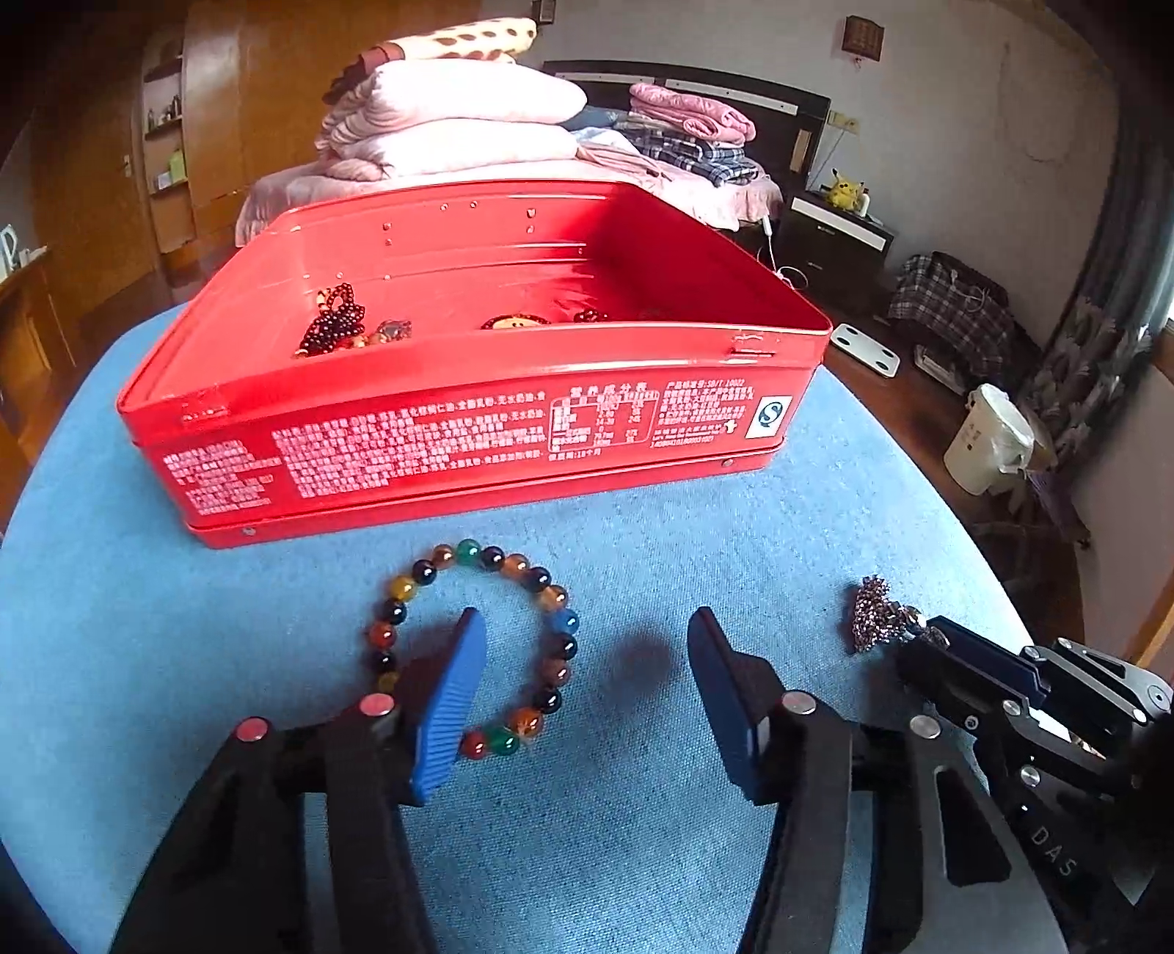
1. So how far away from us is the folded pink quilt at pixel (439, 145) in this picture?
That's 30.6 inches.
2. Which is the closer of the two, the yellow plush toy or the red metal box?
Closer: the red metal box
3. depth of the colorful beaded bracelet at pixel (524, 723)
4.1 inches or so.
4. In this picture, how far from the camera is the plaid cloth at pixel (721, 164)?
It's about 49.9 inches away.
